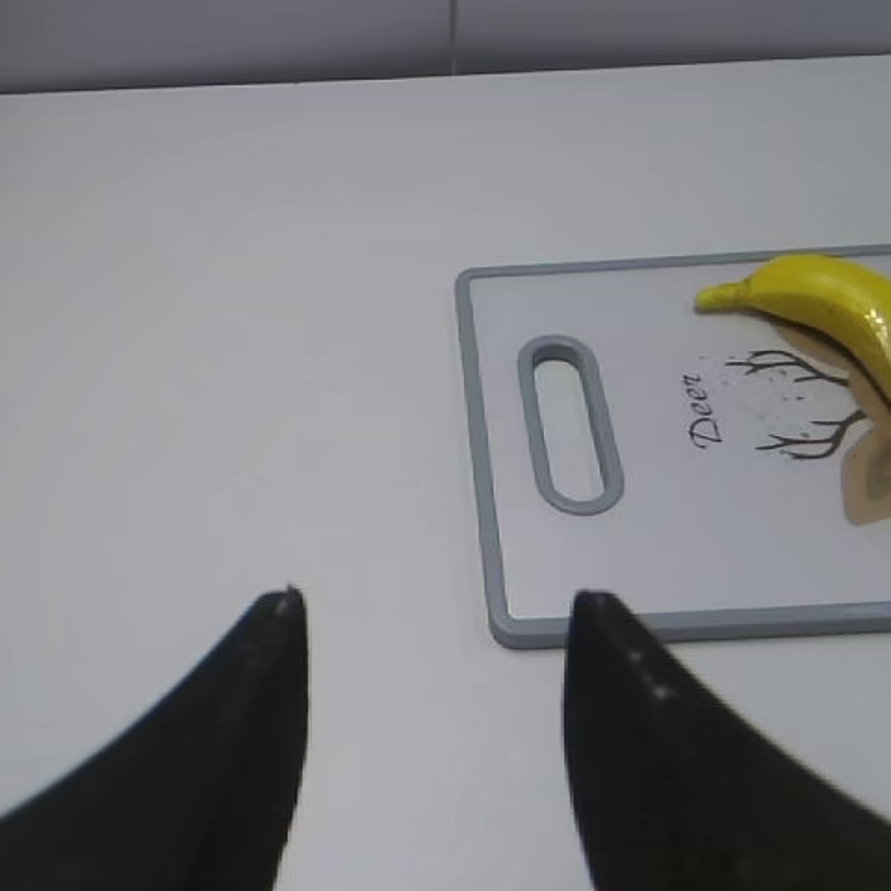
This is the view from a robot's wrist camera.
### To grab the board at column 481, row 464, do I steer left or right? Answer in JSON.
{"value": "right"}

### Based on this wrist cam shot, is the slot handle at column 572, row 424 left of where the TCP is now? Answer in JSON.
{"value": false}

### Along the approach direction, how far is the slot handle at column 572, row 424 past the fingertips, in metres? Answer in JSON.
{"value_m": 0.316}

